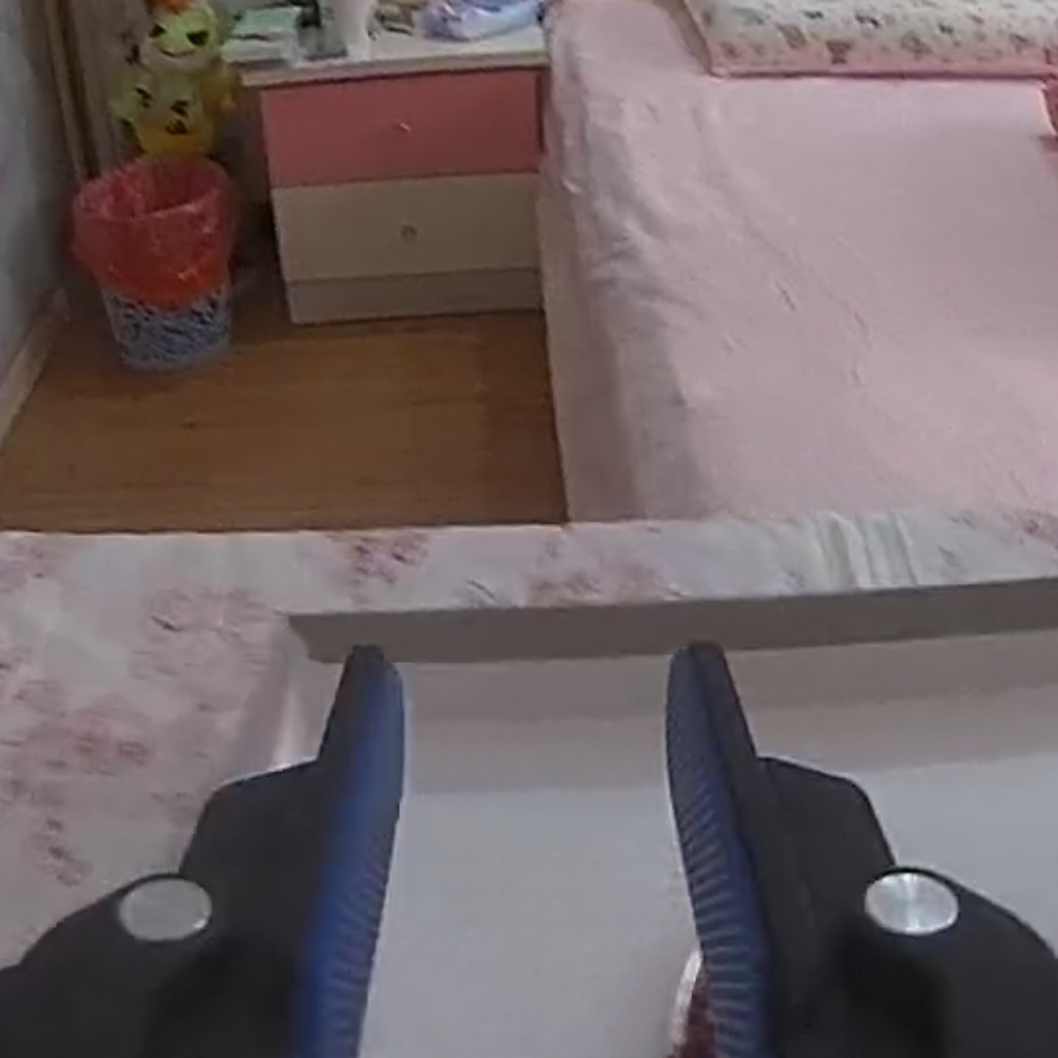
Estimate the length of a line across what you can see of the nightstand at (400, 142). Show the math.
Actual size ≈ 45.7 cm
Edges: (393, 33), (413, 313)
Apparent size = √((413 − 393)² + (313 − 33)²) = 281 px
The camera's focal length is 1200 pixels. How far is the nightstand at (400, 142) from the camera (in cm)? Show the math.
Distance from the camera = focal length × actual size ÷ apparent size = 1200 × 45.7 ÷ 281 = 195.2 cm
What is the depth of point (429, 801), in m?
0.253
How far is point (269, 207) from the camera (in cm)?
198.0
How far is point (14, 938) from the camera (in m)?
0.221
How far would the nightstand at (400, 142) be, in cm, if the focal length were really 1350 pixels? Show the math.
Distance from the camera = focal length × actual size ÷ apparent size = 1350 × 45.7 ÷ 281 = 219.6 cm
